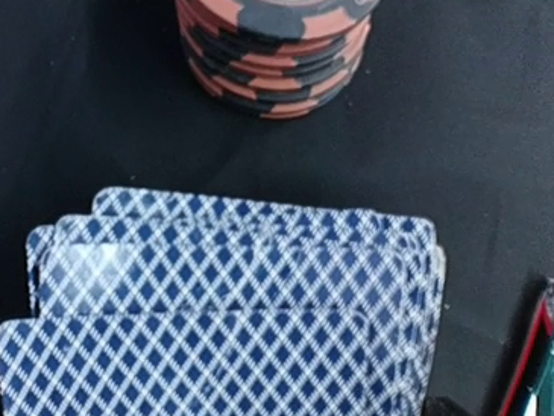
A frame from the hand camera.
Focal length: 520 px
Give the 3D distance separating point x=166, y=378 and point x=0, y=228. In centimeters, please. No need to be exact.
5 cm.
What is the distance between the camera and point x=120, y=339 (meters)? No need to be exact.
0.08 m.
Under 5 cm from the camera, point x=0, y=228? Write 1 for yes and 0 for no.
0
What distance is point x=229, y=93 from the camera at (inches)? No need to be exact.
4 in.
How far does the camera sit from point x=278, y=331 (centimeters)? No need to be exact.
8 cm.
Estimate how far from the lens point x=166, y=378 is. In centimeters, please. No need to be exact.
8 cm.
